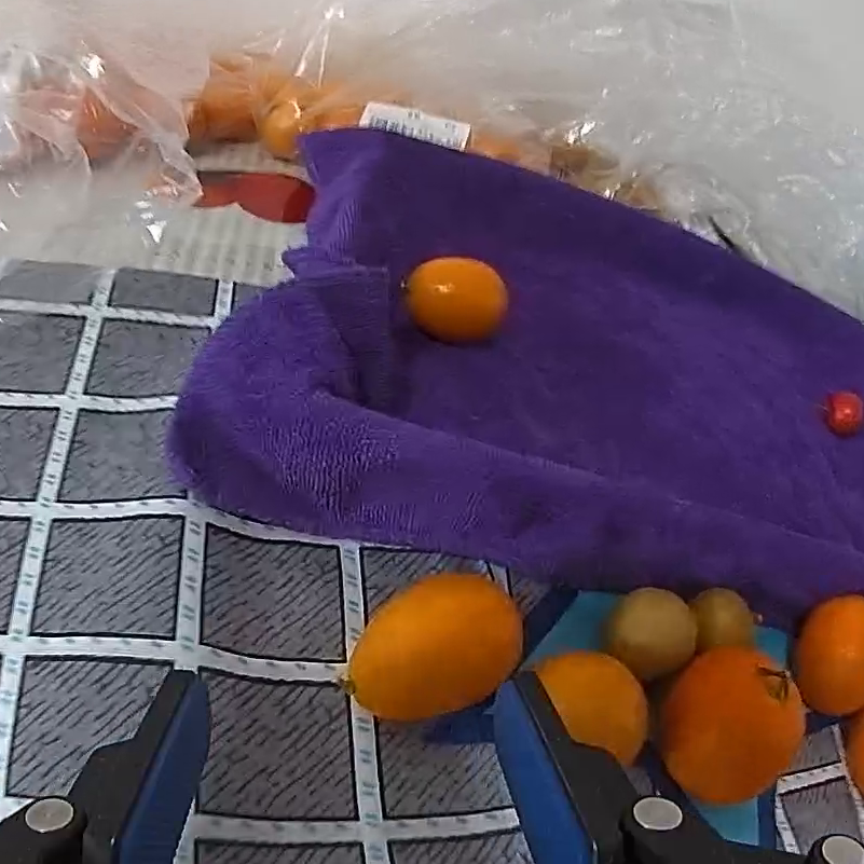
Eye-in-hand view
**Would swinging the camera right bring the purple cloth at pixel [635, 433] closer to the middle of the image?**
yes

**Knock the oval orange fruit at pixel [444, 642] into the small orange fruit at pixel [593, 690]: which way does the small orange fruit at pixel [593, 690] go on camera, right or left?**
right

**In the camera image, is it false that the oval orange fruit at pixel [444, 642] isn't on the small orange fruit at pixel [593, 690]'s left?**
yes

**Does a rightward nudge carry the purple cloth at pixel [635, 433] toward the centre or away from the centre of the image?**
away from the centre

